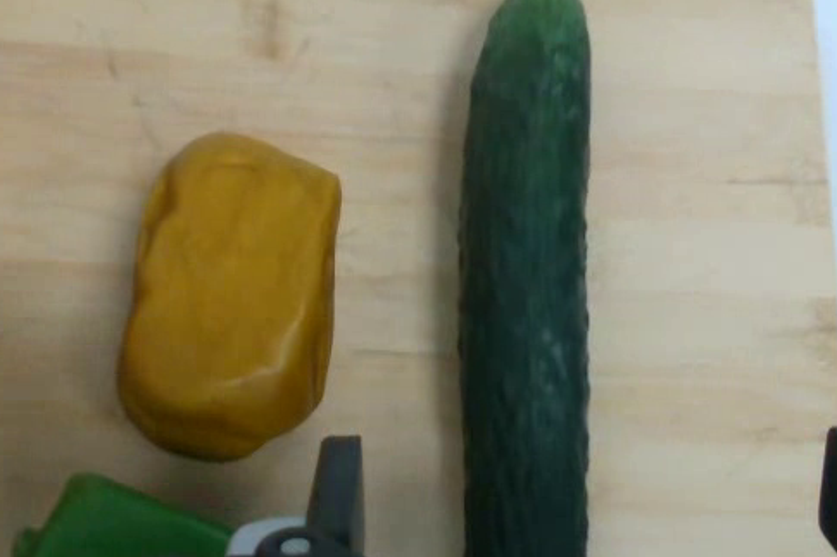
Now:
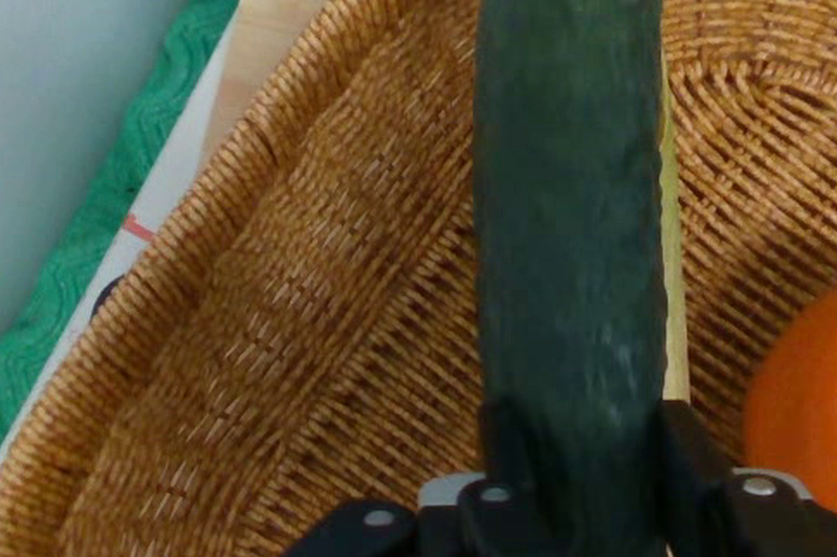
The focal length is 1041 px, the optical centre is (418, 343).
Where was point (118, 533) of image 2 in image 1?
out of view
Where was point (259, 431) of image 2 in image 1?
out of view
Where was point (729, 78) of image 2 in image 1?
out of view
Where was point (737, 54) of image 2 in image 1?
out of view
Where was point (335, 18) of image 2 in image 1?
out of view
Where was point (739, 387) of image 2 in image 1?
out of view
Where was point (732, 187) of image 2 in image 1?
out of view
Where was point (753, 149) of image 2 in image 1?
out of view
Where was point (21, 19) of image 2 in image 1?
out of view
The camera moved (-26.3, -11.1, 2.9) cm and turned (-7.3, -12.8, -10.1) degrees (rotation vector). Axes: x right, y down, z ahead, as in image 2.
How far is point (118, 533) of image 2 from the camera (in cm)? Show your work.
In image 1: out of view, so can't triangulate
Depth by eye: about 28.6 cm
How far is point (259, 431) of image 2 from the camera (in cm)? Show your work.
In image 1: out of view, so can't triangulate
Depth by eye: about 30.8 cm
